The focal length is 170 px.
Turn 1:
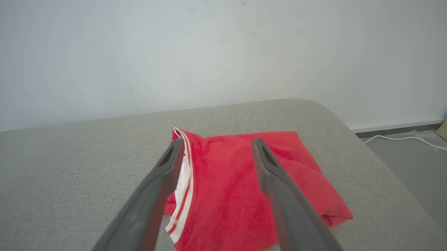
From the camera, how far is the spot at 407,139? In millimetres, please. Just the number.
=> 724
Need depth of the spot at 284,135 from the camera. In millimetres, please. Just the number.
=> 274
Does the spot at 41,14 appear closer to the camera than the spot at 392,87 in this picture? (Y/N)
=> Y
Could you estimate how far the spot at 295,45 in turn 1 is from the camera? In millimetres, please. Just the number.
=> 484
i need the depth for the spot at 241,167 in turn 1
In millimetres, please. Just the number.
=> 219
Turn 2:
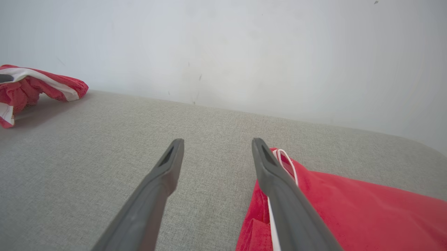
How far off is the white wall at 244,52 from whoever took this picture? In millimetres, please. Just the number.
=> 421
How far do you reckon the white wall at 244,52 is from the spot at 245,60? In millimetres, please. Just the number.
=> 19
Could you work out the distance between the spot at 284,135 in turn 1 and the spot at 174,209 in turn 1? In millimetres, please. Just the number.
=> 191
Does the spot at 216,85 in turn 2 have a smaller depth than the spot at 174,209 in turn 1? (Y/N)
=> N
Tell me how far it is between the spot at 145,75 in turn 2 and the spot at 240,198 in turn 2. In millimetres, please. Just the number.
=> 500
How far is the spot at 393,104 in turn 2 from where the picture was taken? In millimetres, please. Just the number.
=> 393
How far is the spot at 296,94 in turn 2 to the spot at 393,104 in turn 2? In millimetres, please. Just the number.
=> 225
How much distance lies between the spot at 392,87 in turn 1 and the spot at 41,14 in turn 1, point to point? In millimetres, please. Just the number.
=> 1092
